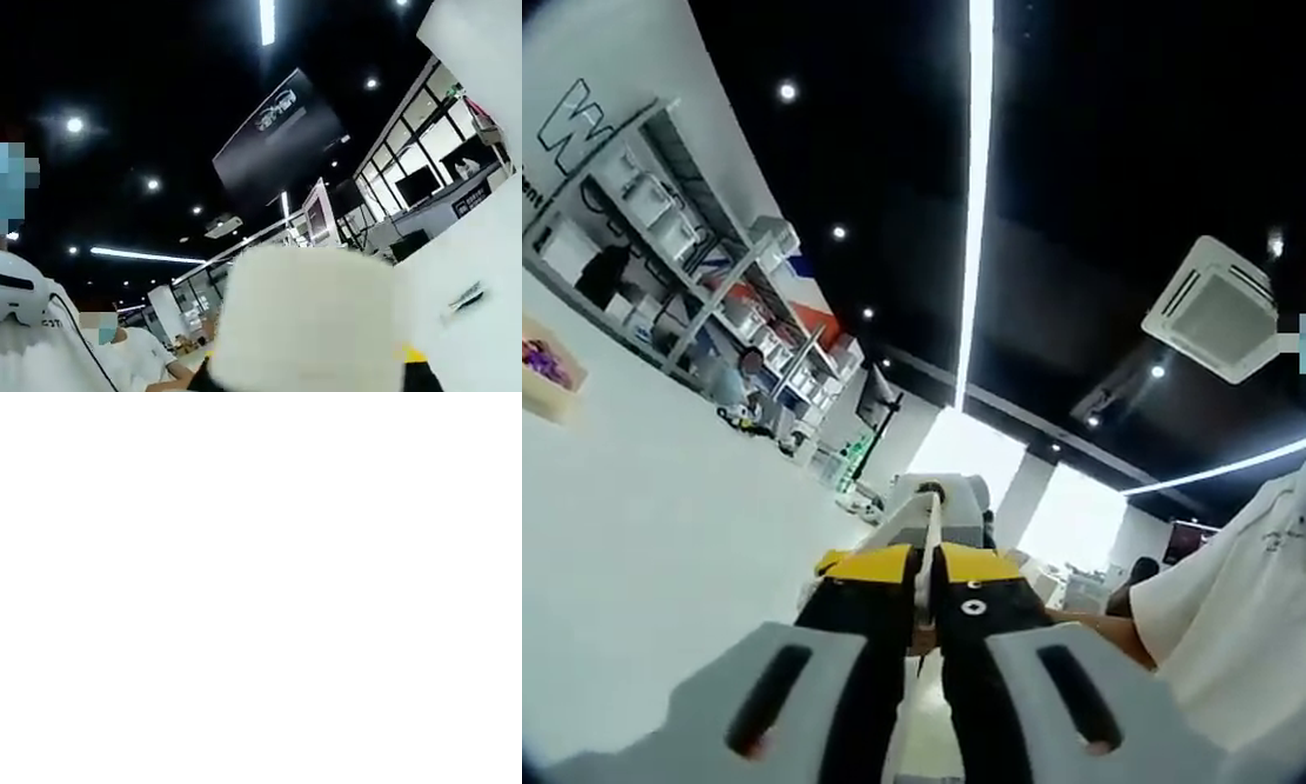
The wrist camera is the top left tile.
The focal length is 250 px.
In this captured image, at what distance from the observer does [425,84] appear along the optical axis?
10.182 feet

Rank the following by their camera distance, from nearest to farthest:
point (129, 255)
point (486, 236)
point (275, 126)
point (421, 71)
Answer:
point (486, 236), point (275, 126), point (421, 71), point (129, 255)

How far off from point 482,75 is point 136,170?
436.9 cm

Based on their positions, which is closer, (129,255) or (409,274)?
(409,274)

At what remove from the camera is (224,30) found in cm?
198.5

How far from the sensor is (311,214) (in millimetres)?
1012

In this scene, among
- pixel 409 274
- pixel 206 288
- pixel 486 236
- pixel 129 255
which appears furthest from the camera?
pixel 206 288

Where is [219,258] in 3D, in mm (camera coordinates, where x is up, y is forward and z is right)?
(-1371, 5420, -970)

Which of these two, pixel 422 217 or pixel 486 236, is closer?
pixel 486 236

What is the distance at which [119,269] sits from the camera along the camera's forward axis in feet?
16.111

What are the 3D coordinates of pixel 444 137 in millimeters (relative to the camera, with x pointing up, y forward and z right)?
(1072, 3144, 2906)

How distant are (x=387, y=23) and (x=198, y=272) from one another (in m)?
5.797

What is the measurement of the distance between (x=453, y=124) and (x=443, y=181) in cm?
112.1

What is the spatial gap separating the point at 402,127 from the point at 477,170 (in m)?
2.736

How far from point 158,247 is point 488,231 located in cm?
571.0

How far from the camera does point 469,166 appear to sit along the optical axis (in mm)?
1736

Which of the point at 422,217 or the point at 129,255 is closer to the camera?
the point at 422,217

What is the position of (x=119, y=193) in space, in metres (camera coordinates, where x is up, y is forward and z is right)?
(0.100, 3.420, -2.231)

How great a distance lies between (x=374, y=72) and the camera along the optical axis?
316.9 cm

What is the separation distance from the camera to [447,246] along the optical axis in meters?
0.459

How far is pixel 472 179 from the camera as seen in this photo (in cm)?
166.0

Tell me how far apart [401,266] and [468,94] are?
2.562 m

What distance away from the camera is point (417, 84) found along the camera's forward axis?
3.253m
